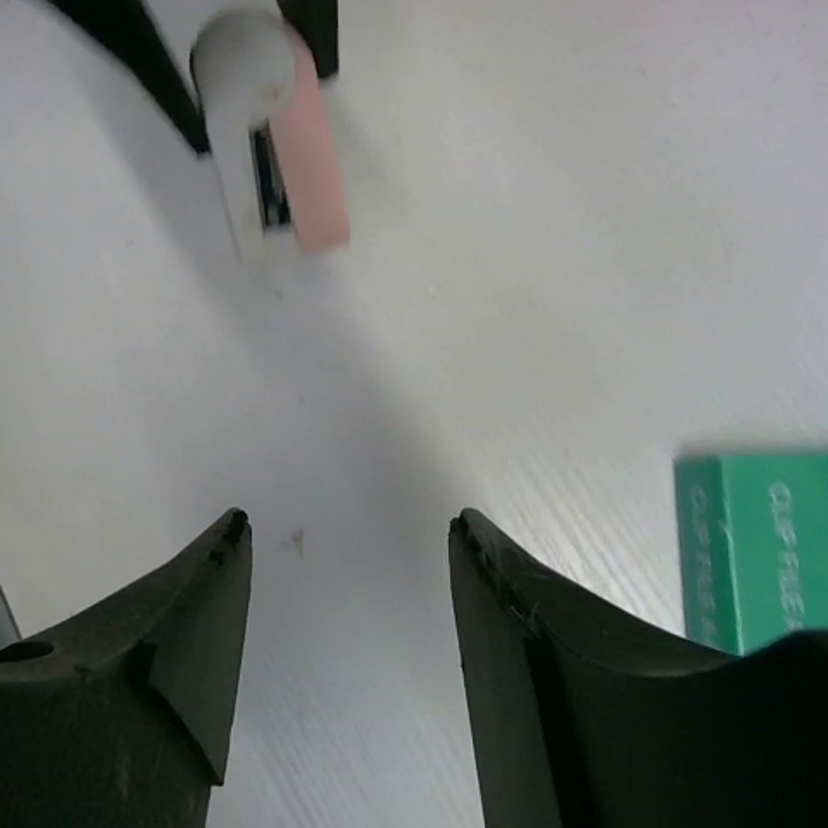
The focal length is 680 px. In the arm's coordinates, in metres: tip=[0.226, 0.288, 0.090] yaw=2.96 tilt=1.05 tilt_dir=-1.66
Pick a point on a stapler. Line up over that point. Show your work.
Stapler: pixel (280, 140)
Where the gripper would land: (398, 537)
Error right in the image ≈ -0.018 m
Error up in the image ≈ 0.099 m
Image right, in the arm's axes = (cos(yaw), sin(yaw)) = (cos(2.96), sin(2.96)) = (-0.984, 0.181)
Image up, in the arm's axes = (-sin(yaw), cos(yaw)) = (-0.181, -0.984)
Move = error right · image right + error up · image up = -0.018 · (-0.984, 0.181) + 0.099 · (-0.181, -0.984) = (0.000, -0.101) m
Target = tip + move = (0.226, 0.288) + (0.000, -0.101) = (0.226, 0.187) m
Length of the move = √(0.000² + (-0.101)²) = 0.101 m
Lined up before moving (within 0.02 m)? 0.101 ≥ 0.02, so no
